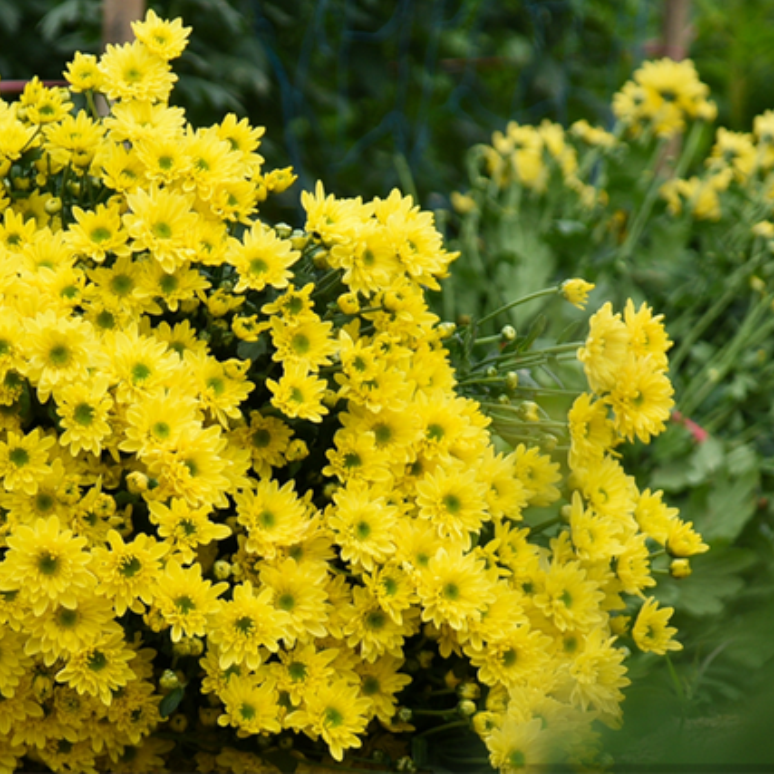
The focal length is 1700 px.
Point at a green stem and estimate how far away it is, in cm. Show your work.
Location: (644, 207)
Edges: (624, 260), (666, 144)
Span in pixels = √((666 − 624)² + (260 − 144)²) = 123 px
True span ≈ 12.6 cm
Distance = focal length × true span ÷ span in pixels = 1700 × 12.6 ÷ 123 = 174.1 cm
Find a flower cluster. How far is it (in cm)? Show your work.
Location: (662, 98)
Edges: (611, 109), (707, 89)
Span in pixels = √((707 − 611)² + (109 − 89)²) = 98 px
True span ≈ 10.3 cm
Distance = focal length × true span ÷ span in pixels = 1700 × 10.3 ÷ 98 = 178.7 cm
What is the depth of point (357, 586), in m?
1.216
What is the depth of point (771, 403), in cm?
172.4
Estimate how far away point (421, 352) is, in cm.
124.3
